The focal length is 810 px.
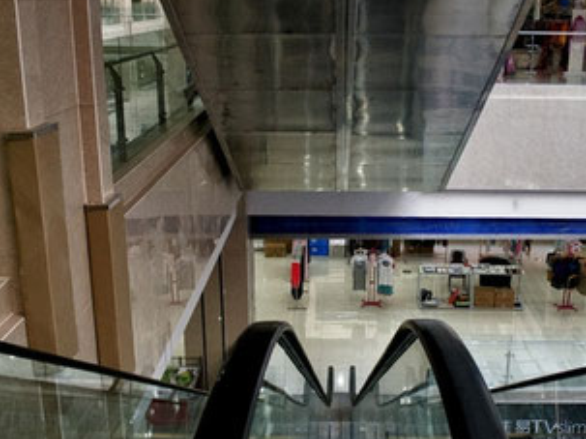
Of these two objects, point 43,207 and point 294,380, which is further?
point 294,380

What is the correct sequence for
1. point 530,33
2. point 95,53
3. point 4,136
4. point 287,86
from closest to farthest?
point 4,136, point 95,53, point 287,86, point 530,33

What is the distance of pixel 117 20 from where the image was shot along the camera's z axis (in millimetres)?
6957

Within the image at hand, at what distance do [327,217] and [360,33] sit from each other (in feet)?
20.6

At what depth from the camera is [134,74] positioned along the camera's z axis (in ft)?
21.0

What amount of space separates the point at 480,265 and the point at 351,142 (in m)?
8.00

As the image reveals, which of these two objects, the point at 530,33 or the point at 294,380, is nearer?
the point at 294,380

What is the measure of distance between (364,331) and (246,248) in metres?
3.05

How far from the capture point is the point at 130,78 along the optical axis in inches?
247

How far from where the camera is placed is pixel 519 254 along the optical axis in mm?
16650

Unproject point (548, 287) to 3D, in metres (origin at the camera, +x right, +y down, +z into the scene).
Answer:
(5.06, 1.34, 15.63)

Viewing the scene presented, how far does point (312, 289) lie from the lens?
1599 centimetres

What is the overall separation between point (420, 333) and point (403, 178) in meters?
7.09

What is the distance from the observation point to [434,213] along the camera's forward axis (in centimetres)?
1138

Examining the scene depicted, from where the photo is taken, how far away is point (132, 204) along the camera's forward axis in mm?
5501

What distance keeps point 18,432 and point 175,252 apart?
362 centimetres

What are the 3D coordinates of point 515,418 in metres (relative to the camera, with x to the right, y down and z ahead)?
(1.03, 0.92, 3.64)

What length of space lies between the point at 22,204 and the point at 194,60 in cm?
213

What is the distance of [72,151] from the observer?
4796mm

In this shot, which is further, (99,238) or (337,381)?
(337,381)

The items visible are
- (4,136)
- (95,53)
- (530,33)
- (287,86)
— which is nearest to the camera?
(4,136)

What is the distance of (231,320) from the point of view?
13133 millimetres

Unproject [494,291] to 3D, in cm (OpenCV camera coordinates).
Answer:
(379, 135, 1490)
